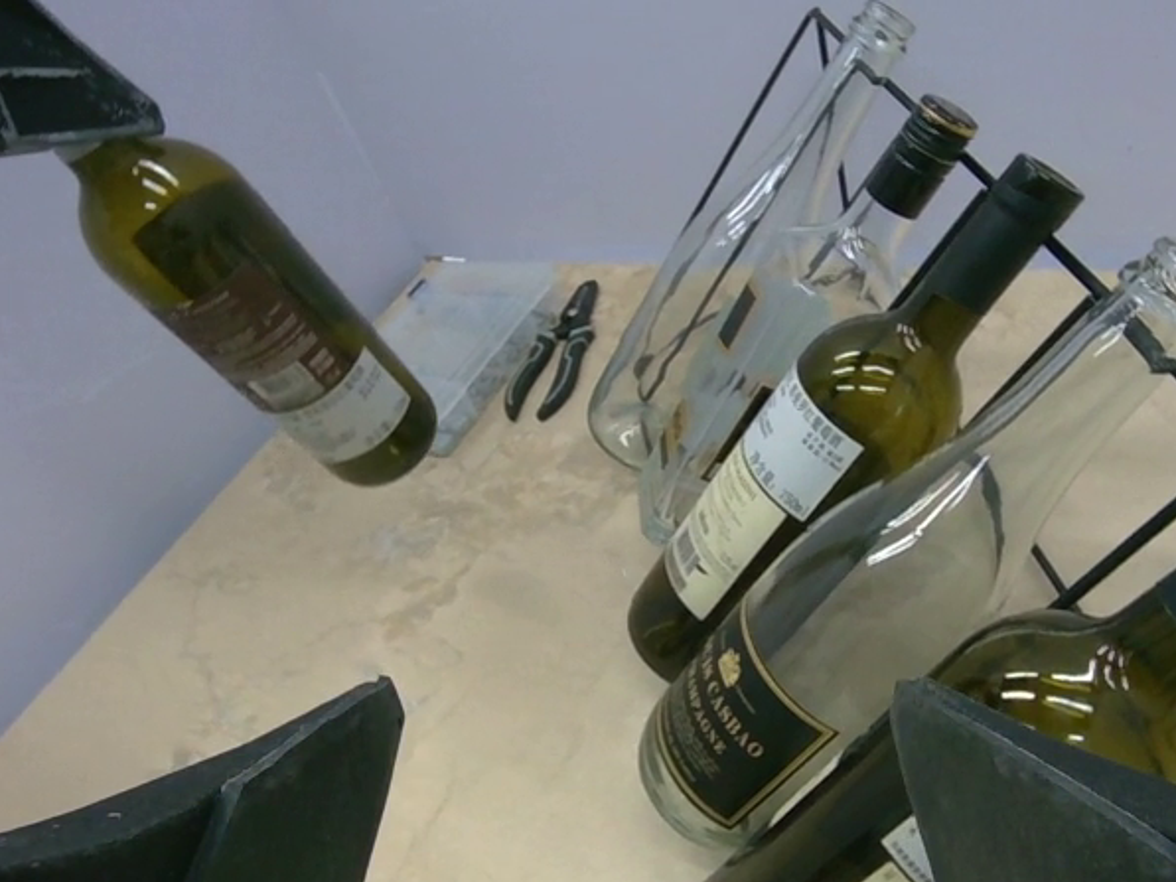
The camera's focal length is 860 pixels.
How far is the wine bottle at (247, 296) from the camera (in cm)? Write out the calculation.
Real size ≈ 6.9 cm
Edges: (195, 350), (298, 246)
Apparent size = sqrt((298 - 195)^2 + (350 - 246)^2) = 146 px
Distance from the camera = focal length * real size / apparent size = 860 * 6.9 / 146 = 40.6 cm
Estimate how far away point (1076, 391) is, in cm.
27.2
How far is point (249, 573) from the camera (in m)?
0.668
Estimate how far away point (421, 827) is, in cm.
47.6
